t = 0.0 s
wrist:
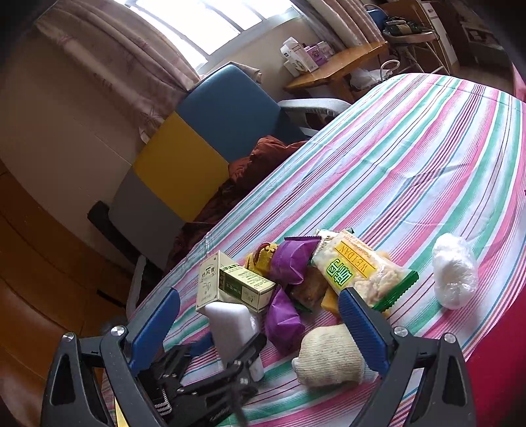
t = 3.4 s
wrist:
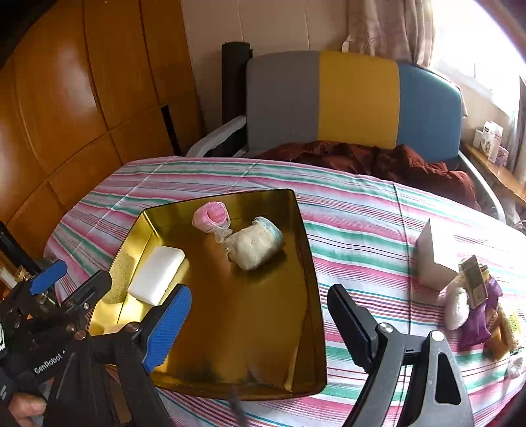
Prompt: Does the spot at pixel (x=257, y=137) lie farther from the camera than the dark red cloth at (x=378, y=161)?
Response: Yep

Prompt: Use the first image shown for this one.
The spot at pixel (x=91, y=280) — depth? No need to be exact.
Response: 42 inches

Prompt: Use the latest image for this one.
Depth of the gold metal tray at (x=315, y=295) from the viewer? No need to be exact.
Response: 8 inches

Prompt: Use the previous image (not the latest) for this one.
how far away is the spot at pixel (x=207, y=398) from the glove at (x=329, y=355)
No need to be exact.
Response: 4 inches

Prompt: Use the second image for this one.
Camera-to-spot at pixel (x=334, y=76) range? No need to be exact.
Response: 26 inches

